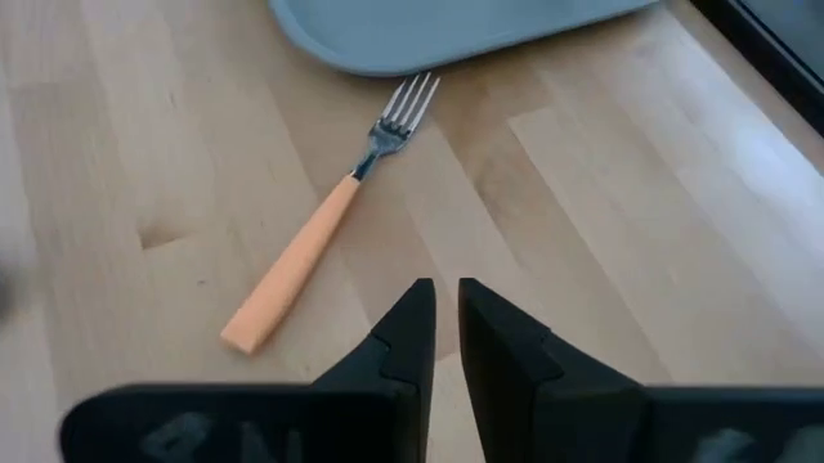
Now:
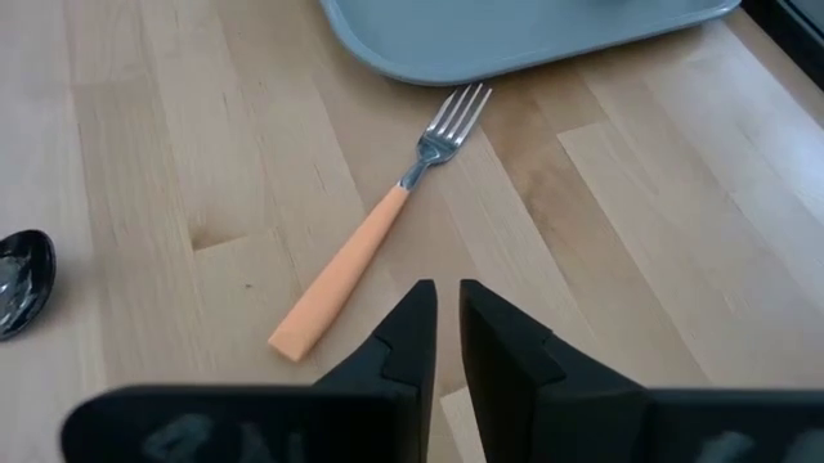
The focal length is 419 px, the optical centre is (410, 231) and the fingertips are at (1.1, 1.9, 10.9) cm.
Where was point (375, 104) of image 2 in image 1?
[326, 97]
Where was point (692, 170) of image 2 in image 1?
[638, 151]
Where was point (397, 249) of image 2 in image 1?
[351, 238]
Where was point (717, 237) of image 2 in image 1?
[665, 215]
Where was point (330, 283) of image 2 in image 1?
[283, 274]
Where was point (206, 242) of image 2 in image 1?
[157, 240]
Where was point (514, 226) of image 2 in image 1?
[467, 211]
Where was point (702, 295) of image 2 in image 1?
[652, 273]
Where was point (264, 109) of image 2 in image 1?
[213, 106]
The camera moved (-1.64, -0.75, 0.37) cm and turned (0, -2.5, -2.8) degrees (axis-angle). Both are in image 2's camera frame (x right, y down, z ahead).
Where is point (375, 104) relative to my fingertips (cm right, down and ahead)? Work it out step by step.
In image 1: (326, 97)
Lens distortion: small
Corrected for the turn = (326, 97) rotated by (0, 2.5, 2.8) degrees = (351, 95)
Parallax in x = 351 - 375 = -24 px
Pixels from centre = 351 - 410 = -59 px
Depth = (focal length × move right - pixels from centre × move ahead) / parallax = (419 × (-1.64) - (-59) × 0.37) / (-24) = (-687.16 - (-21.83)) / (-24) = -665.33 / (-24) = 27.7 cm
Right of the camera = (x - centre x) × depth / focal length = (375 - 410) × 27.7 / 419 = -2.3 cm
Down from the camera = (y - centre y) × depth / focal length = (104 - 231) × 27.7 / 419 = -8.4 cm
From the fingertips = (right, down, depth) - fingertips = (-2.3, -8.4, 27.7) - (1.1, 1.9, 10.9) = (-3.4, -10.3, 16.8) cm
Would closing now pinch that exact spot? no
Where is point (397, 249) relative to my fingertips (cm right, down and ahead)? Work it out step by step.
In image 1: (351, 238)
Lens distortion: small
Corrected for the turn = (351, 238) rotated by (0, 2.5, 2.8) degrees = (369, 236)
Parallax in x = 369 - 397 = -28 px
Pixels from centre = 369 - 410 = -41 px
Depth = (focal length × move right - pixels from centre × move ahead) / parallax = (419 × (-1.64) - (-41) × 0.37) / (-28) = (-687.16 - (-15.17)) / (-28) = -671.99 / (-28) = 24.0 cm
Right of the camera = (x - centre x) × depth / focal length = (397 - 410) × 24.0 / 419 = -0.7 cm
Down from the camera = (y - centre y) × depth / focal length = (249 - 231) × 24.0 / 419 = 1.0 cm
From the fingertips = (right, down, depth) - fingertips = (-0.7, 1.0, 24.0) - (1.1, 1.9, 10.9) = (-1.8, -0.9, 13.1) cm
Would closing now pinch that exact spot? no
